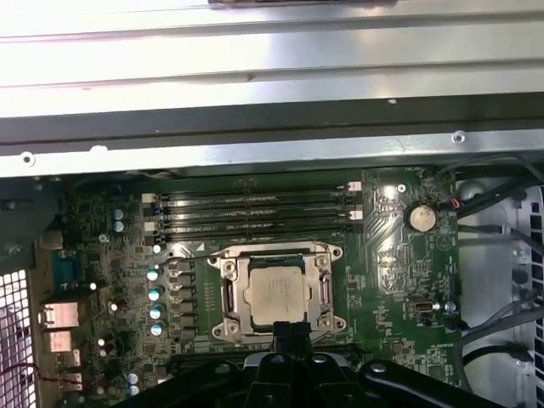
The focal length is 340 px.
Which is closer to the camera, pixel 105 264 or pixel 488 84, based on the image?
pixel 105 264

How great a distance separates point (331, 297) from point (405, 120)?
176 millimetres

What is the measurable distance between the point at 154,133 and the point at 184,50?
0.667 ft

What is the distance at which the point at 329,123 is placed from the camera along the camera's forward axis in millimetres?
107

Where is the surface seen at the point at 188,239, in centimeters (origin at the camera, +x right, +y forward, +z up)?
(-6.2, 25.5, -2.4)

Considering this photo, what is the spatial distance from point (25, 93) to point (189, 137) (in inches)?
9.96

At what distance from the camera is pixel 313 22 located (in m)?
0.277

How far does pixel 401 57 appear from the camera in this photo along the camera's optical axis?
10.98 inches

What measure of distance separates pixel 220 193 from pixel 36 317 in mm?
149

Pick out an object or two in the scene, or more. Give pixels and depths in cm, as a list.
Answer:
- cpu [276, 293]: 25.1 cm
- cover [228, 294]: 25.4 cm

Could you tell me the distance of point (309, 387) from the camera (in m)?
0.104

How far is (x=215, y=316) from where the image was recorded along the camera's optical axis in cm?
25.8

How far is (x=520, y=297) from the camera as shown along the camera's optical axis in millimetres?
277

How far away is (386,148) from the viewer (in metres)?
0.109

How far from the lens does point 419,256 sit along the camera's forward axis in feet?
0.857

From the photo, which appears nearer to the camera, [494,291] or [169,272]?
[169,272]

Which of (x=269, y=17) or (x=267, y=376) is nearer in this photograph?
(x=267, y=376)

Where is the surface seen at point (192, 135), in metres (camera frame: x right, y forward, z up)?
(-0.025, 0.107, 0.023)
